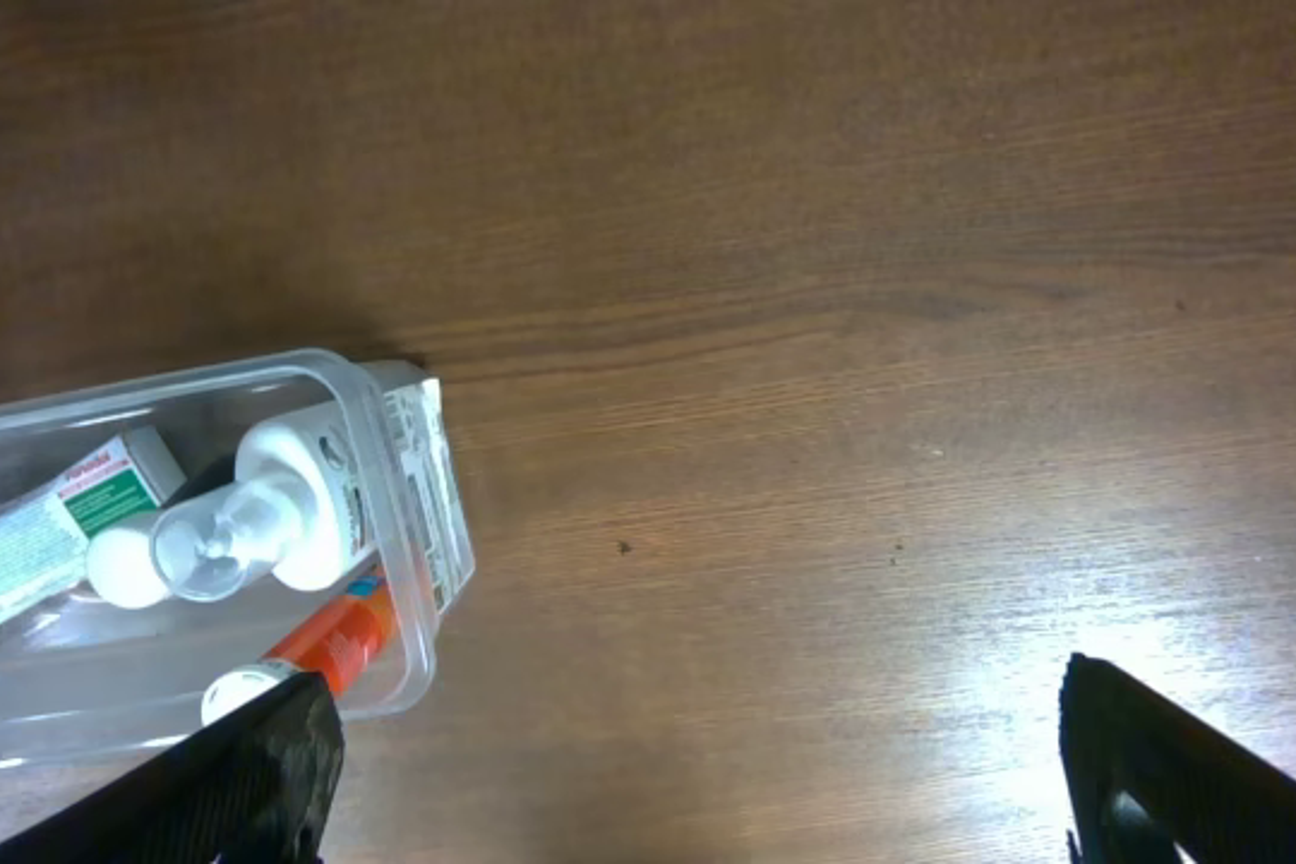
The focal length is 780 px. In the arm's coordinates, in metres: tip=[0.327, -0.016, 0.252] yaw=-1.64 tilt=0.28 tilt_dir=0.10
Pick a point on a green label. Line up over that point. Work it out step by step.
Green label: pixel (111, 493)
Going straight down, the gripper lands at: (698, 419)
Error right in the picture ≈ -0.251 m
Error up in the picture ≈ -0.030 m
Picture right, in the arm's axes = (cos(yaw), sin(yaw)) = (cos(-1.64), sin(-1.64)) = (-0.069, -0.998)
Picture up, in the arm's axes = (-sin(yaw), cos(yaw)) = (0.998, -0.069)
Move = error right × picture right + error up × picture up = -0.251 × (-0.069, -0.998) + (-0.030) × (0.998, -0.069) = (-0.013, 0.253) m
Goal = tip + move = (0.327, -0.016) + (-0.013, 0.253) = (0.314, 0.237) m
Distance to move = √((-0.013)² + 0.253²) = 0.253 m
Lined up to begin with (within 0.02 m)? 0.253 ≥ 0.02, so no
